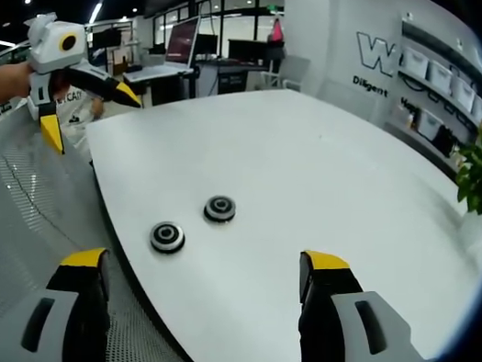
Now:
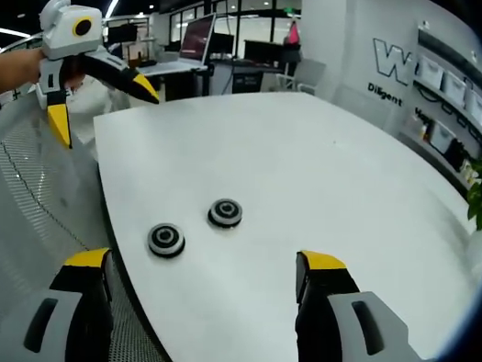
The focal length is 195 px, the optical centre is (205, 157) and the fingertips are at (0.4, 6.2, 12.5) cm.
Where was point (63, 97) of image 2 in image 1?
[54, 108]
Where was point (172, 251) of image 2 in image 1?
[173, 247]
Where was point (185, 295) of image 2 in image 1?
[189, 287]
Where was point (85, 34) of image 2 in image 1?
[71, 49]
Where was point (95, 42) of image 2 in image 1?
[79, 56]
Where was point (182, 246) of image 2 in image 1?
[182, 242]
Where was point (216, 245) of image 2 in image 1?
[212, 240]
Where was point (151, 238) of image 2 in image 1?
[153, 235]
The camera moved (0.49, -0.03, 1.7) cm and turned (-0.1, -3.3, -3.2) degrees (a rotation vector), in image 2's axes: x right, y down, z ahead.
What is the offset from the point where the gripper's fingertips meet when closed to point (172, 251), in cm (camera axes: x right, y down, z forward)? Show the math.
Match in image 1: (173, 247)
Lens distortion: too large to triangulate
Depth ≈ 19.2 cm
Right of the camera ≈ -3.5 cm
Down from the camera ≈ 10.2 cm
Offset = (right, down, depth) − fingertips = (-3.5, 10.2, 19.2) − (0.4, 6.2, 12.5) = (-3.9, 4.0, 6.7) cm
Is that point where the fingertips would close? no
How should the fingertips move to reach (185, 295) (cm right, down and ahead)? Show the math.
Match in image 1: (189, 287)
Lens distortion: too large to triangulate
Depth ≈ 16.3 cm
Right of the camera ≈ -2.0 cm
Down from the camera ≈ 14.2 cm
Offset = (right, down, depth) − fingertips = (-2.0, 14.2, 16.3) − (0.4, 6.2, 12.5) = (-2.4, 8.0, 3.8) cm
Is that point where the fingertips would close? no
